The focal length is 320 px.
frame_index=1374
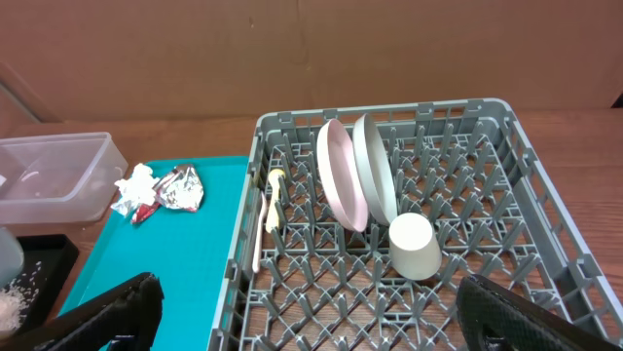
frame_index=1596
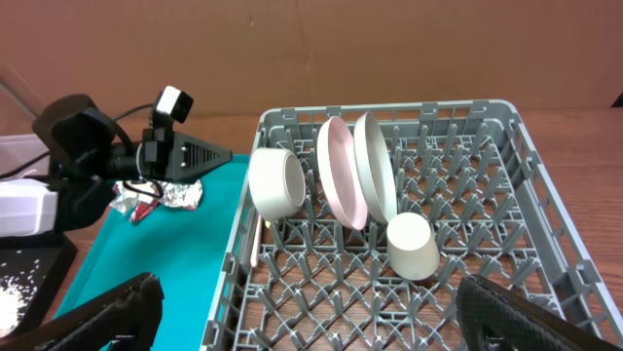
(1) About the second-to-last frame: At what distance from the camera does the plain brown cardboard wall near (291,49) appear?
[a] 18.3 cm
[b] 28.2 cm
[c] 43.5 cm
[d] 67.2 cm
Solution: d
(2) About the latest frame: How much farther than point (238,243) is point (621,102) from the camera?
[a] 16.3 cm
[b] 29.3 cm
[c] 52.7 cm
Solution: a
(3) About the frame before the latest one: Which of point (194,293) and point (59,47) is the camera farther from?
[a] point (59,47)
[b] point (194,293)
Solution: a
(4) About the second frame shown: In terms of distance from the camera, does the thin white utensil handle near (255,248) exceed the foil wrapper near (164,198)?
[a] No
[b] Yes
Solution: a
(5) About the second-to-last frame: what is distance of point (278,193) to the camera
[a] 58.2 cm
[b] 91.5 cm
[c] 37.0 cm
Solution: a
